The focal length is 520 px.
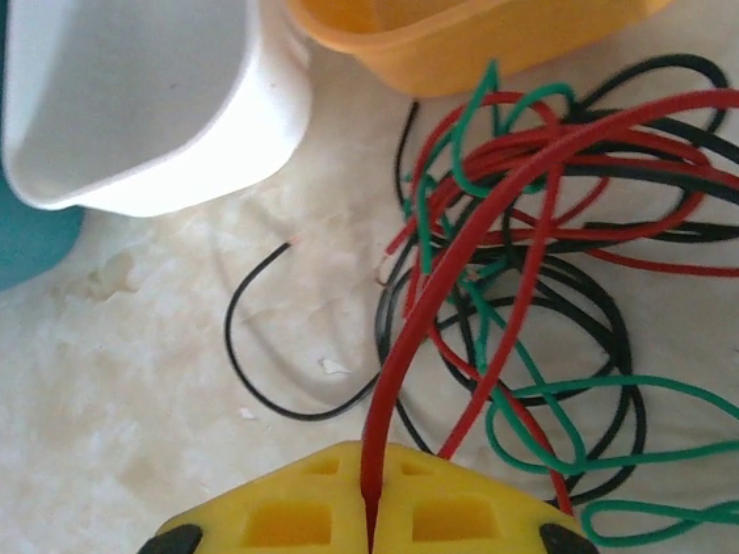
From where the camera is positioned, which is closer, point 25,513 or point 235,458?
point 235,458

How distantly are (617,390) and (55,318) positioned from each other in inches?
12.59

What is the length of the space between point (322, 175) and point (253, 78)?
0.210ft

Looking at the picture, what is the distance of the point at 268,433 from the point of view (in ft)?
0.80

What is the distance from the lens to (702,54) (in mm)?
189

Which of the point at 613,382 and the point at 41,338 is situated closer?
the point at 613,382

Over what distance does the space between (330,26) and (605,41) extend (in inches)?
4.33

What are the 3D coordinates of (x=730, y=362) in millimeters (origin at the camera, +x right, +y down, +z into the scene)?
(120, 28, 171)

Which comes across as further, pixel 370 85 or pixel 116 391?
pixel 116 391

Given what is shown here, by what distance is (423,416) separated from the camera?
8.37 inches

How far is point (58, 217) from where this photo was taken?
0.984 ft

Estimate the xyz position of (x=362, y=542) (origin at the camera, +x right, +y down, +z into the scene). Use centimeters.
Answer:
(-0.1, 3.2, 6.1)

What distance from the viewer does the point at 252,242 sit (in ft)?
0.87

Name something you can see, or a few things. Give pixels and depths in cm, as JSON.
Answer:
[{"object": "orange tray", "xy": [466, 20], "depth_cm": 16.3}]

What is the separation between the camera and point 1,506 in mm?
316

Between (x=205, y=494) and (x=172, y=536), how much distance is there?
8.48 inches

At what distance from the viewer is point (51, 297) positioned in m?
0.33

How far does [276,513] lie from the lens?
7.1cm
